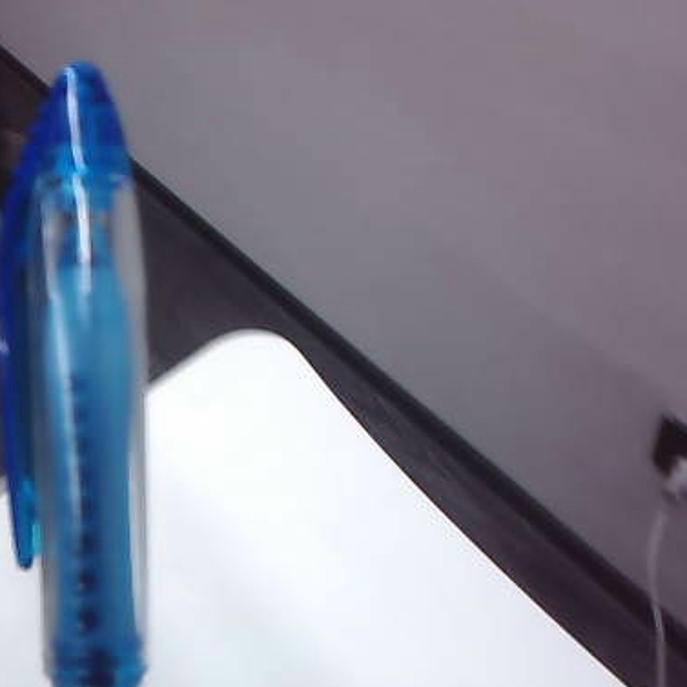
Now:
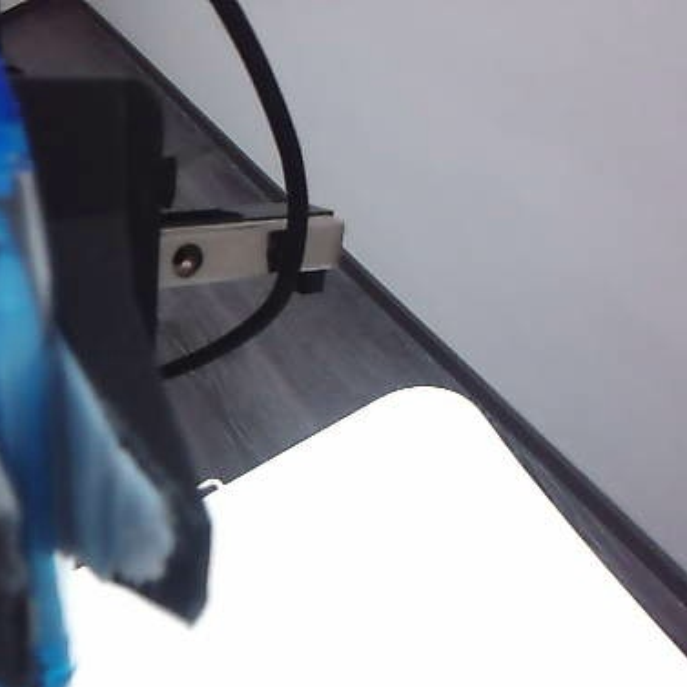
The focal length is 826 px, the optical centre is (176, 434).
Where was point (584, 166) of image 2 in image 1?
[384, 110]
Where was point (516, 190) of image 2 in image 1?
[331, 138]
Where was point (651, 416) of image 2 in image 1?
[473, 341]
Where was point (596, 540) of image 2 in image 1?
[444, 462]
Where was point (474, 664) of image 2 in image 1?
[299, 580]
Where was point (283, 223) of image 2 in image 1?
moved
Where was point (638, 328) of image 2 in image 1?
[451, 260]
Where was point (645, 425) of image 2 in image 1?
[470, 350]
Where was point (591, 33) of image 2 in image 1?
out of view
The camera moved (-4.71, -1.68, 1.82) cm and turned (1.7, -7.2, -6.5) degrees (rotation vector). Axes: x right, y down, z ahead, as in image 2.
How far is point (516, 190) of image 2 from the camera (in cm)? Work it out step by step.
Match in image 1: (331, 138)
Lens distortion: small
With the camera's turn undone = (331, 138) rotated by (-1.7, 7.2, 6.5) degrees = (472, 181)
Shift in x = 472 - 516 = -44 px
Pixels from centre = 472 - 176 = 296 px
Depth = (focal length * move right - pixels from centre * move ahead) / shift = (826 * (-4.71) - 296 * 1.82) / (-44) = (-3890.46 - 538.72) / (-44) = -4429.18 / (-44) = 100.7 cm
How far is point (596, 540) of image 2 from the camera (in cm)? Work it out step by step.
Match in image 1: (444, 462)
Lens distortion: small
With the camera's turn undone = (444, 462) rotated by (-1.7, 7.2, 6.5) degrees = (558, 526)
Shift in x = 558 - 596 = -38 px
Pixels from centre = 558 - 176 = 382 px
Depth = (focal length * move right - pixels from centre * move ahead) / shift = (826 * (-4.71) - 382 * 1.82) / (-38) = (-3890.46 - 695.24) / (-38) = -4585.7 / (-38) = 120.7 cm
